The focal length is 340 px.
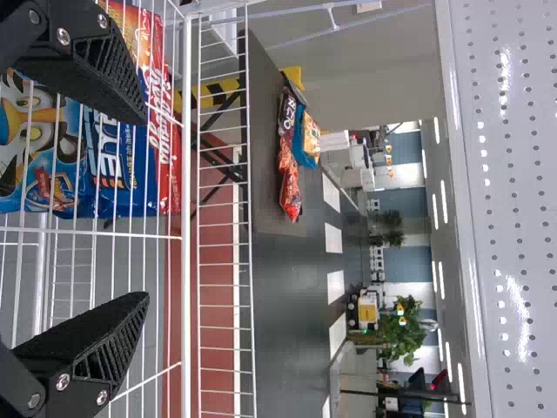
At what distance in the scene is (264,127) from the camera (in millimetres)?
1347

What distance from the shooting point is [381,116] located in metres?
2.184

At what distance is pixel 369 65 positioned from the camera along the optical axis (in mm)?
1649

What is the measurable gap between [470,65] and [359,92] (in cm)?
158.8

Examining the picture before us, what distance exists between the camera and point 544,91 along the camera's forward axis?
35.6 centimetres

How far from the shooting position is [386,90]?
1.858 m

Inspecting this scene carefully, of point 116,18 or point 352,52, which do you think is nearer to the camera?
point 116,18

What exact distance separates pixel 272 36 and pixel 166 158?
1.507 metres

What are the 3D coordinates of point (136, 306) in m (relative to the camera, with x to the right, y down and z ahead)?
(-0.061, 0.042, 0.142)

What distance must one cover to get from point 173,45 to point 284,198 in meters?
0.918

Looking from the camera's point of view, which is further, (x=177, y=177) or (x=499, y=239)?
(x=177, y=177)

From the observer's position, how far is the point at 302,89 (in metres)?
1.772

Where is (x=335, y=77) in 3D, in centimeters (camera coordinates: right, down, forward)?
(26.6, -64.9, 171.6)

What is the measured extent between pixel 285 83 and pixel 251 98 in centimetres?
41.0

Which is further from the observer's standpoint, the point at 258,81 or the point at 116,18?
the point at 258,81

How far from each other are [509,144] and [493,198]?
0.061 meters

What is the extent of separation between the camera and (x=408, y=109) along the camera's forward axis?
2094mm

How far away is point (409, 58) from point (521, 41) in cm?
135.9

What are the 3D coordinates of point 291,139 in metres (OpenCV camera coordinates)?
(0.038, -0.297, 1.515)

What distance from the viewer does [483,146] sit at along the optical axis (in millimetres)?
366

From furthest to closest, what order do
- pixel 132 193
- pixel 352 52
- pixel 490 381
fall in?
pixel 352 52
pixel 132 193
pixel 490 381

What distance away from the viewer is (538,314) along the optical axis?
1.093 ft

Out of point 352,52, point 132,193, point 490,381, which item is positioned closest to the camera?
point 490,381
